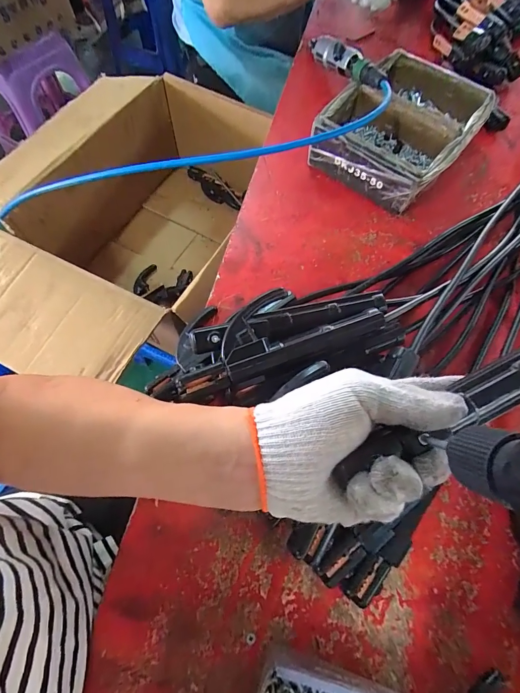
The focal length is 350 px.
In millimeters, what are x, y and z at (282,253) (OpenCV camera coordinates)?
(31, -127, 475)

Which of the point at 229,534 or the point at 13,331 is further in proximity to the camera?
the point at 13,331

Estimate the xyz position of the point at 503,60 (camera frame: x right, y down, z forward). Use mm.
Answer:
(427, -503, 613)

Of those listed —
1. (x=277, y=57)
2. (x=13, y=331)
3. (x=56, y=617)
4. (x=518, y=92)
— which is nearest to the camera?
(x=56, y=617)

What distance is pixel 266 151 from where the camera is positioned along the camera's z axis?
1.349 feet

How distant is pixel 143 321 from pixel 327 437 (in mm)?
383

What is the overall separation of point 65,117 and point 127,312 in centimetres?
49.8

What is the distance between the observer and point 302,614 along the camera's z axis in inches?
12.34

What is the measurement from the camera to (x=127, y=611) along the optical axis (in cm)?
30.7

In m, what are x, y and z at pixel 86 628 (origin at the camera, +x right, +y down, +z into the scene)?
(-0.147, 0.240, 0.297)

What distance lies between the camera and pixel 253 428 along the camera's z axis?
0.22 metres

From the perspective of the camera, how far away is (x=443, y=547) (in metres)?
0.34

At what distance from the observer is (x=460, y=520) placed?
1.144 ft

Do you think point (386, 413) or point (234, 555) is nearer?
point (386, 413)

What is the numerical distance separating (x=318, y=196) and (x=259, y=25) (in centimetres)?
47.2

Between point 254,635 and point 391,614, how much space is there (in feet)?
0.41

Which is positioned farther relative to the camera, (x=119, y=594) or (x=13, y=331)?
(x=13, y=331)

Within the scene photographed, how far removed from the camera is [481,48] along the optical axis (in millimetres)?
581

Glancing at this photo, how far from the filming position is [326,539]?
10.67 inches

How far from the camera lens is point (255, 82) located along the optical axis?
0.79 meters

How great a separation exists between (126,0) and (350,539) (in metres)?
2.26

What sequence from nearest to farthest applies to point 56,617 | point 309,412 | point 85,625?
point 309,412, point 56,617, point 85,625

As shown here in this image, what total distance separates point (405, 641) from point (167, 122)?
95.6cm
